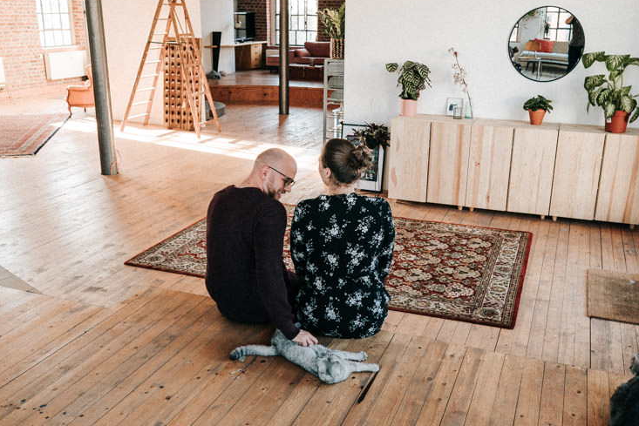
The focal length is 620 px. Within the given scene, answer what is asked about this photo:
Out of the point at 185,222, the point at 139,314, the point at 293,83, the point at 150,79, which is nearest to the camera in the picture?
the point at 139,314

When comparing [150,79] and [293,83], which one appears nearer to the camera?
[150,79]

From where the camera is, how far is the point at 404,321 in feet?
12.7

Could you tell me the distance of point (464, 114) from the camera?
6.19 meters

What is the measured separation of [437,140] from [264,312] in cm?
353

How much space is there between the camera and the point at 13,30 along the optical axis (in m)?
12.8

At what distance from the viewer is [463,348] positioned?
9.32 feet

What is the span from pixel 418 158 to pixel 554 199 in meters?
1.28

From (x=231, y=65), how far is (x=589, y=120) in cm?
1068

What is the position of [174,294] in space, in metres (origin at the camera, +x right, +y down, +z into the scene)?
(-0.79, 0.44, 3.38)

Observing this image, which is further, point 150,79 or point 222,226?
point 150,79

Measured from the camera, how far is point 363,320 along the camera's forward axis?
2.79 meters

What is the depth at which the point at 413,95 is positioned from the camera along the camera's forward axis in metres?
6.17

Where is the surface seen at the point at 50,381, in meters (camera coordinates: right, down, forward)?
(-1.10, 0.69, 2.52)

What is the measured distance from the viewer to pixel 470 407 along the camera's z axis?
239 centimetres

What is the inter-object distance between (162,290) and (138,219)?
2.34 meters

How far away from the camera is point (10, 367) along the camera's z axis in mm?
2640

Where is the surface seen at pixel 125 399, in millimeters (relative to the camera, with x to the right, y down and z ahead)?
(-750, 723, 2386)

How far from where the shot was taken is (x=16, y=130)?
9.57 m

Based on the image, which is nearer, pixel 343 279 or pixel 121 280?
pixel 343 279

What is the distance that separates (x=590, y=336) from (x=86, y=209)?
4476 millimetres

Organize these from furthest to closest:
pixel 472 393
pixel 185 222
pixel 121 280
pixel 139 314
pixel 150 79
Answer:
pixel 150 79, pixel 185 222, pixel 121 280, pixel 139 314, pixel 472 393

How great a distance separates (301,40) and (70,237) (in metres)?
12.9
